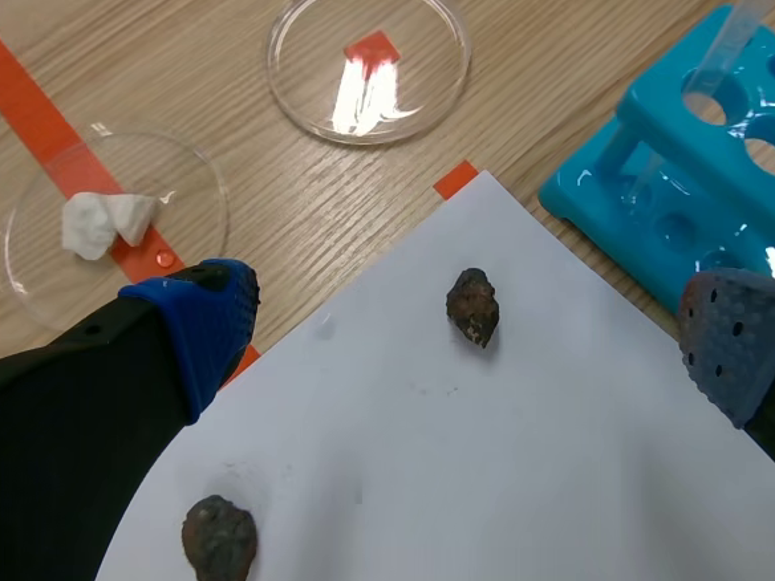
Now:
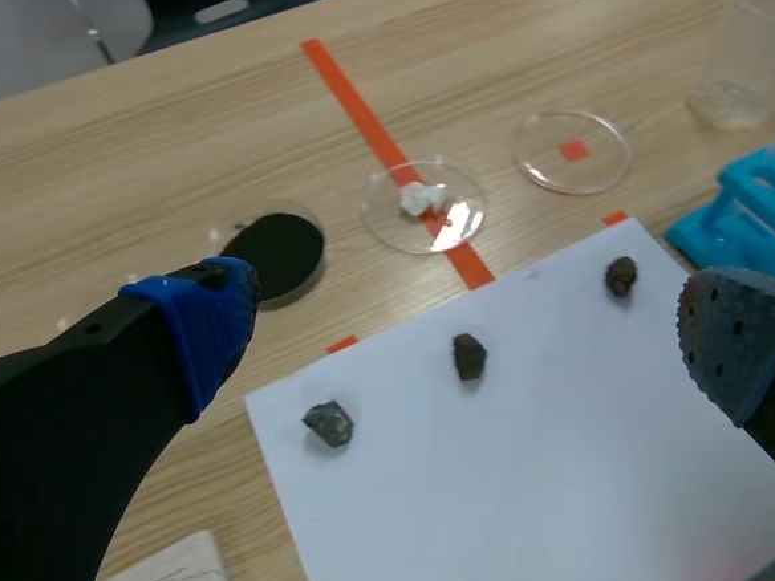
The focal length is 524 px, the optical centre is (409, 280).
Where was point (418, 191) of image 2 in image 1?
[86, 215]
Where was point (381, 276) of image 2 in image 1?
hidden
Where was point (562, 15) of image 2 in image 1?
out of view
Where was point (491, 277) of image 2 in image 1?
[251, 354]
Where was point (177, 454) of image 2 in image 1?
out of view
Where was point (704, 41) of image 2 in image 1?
out of view
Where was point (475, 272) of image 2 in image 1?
hidden
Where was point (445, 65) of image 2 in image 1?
out of view
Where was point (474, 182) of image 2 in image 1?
[204, 158]
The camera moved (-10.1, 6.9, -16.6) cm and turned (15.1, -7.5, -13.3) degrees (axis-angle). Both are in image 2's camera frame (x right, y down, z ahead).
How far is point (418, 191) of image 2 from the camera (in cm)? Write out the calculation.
In image 1: (86, 215)
Lens distortion: small
Without the rotation = (86, 215) rotated by (-15.1, 7.5, 13.3) degrees = (183, 293)
Parallax in x = 183 − 418 = -235 px
Pixels from centre = 183 − 409 = -226 px
Depth = (focal length × move right − pixels from centre × move ahead) ÷ parallax = (524 × (-10.1) − (-226) × (-16.6)) ÷ (-235) = (-5292.4 − 3751.6) ÷ (-235) = -9044 ÷ (-235) = 38.5 cm
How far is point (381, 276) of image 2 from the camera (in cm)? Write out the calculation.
In image 1: hidden, so can't triangulate
Depth by eye ≈ 36.2 cm
